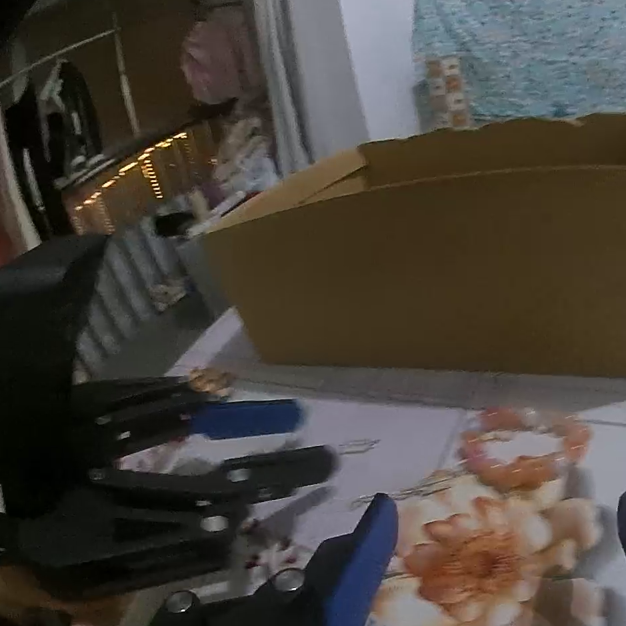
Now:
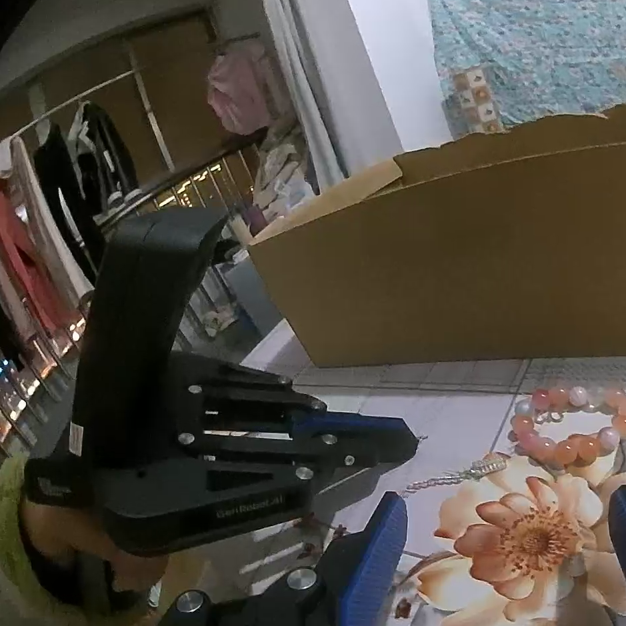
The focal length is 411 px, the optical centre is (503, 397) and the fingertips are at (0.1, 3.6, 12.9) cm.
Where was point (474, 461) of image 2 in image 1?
[422, 477]
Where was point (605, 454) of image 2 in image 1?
[554, 478]
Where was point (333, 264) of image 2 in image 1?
[286, 264]
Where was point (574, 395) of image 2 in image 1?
[524, 415]
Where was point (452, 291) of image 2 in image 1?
[407, 301]
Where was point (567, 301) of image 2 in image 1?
[524, 321]
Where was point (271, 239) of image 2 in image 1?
[223, 230]
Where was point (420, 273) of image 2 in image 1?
[375, 281]
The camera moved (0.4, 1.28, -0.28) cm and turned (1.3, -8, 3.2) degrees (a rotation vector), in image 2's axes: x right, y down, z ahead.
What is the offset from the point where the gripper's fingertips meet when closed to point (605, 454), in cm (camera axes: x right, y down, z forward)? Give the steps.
In image 1: (554, 478)
Lens distortion: small
Corrected for the turn = (554, 478) rotated by (-1.3, 8, -3.2) degrees = (619, 485)
Shift in y = 485 - 454 = 31 px
Pixels from centre = 485 - 397 = 88 px
Depth = (focal length * move down - pixels from centre * move ahead) / shift = (411 * 1.28 - 88 * (-0.28)) / 31 = (526.08 - (-24.64)) / 31 = 550.72 / 31 = 17.8 cm
Right of the camera = (x - centre x) * depth / focal length = (605 - 503) * 17.8 / 411 = 4.4 cm
Down from the camera = (y - centre y) * depth / focal length = (454 - 397) * 17.8 / 411 = 2.5 cm
Offset = (right, down, depth) - fingertips = (4.4, 2.5, 17.8) - (0.1, 3.6, 12.9) = (4.3, -1.1, 4.9) cm
Between the fingers? no
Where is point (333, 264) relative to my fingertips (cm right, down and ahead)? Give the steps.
In image 1: (286, 264)
Lens distortion: too large to triangulate
Depth ≈ 21.6 cm
Right of the camera ≈ -10.0 cm
Down from the camera ≈ -7.8 cm
Offset = (right, down, depth) - fingertips = (-10.0, -7.8, 21.6) - (0.1, 3.6, 12.9) = (-10.1, -11.4, 8.7) cm
Between the fingers? no
